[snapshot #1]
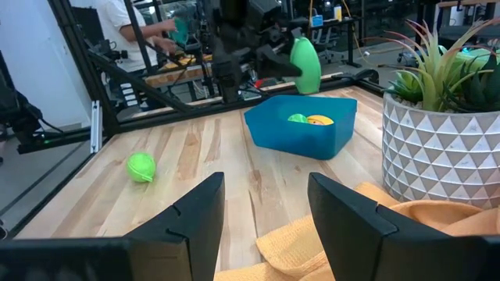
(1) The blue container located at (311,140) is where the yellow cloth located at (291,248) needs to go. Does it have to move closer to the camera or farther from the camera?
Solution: farther
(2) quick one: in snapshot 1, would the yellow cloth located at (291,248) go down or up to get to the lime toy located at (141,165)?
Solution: up
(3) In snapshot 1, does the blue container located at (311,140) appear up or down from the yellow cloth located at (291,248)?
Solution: up
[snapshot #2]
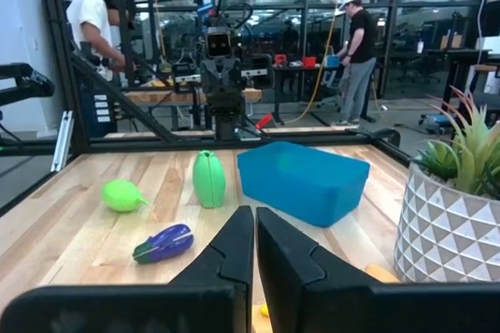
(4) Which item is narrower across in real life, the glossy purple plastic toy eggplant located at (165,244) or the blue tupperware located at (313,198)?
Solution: glossy purple plastic toy eggplant
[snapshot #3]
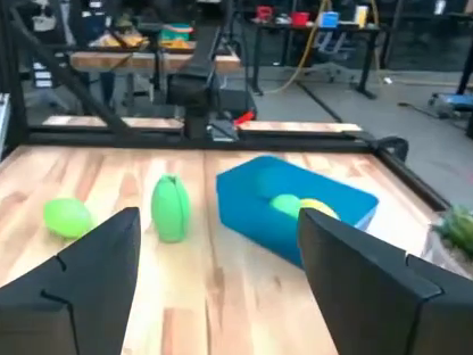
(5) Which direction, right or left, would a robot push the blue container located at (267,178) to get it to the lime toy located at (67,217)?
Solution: left
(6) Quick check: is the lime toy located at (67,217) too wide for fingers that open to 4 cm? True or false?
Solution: true
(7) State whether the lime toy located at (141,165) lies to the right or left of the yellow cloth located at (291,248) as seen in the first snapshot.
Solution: left
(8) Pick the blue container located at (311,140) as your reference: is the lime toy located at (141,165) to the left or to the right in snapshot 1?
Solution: left
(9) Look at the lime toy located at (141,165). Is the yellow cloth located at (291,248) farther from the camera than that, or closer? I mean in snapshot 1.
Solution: closer
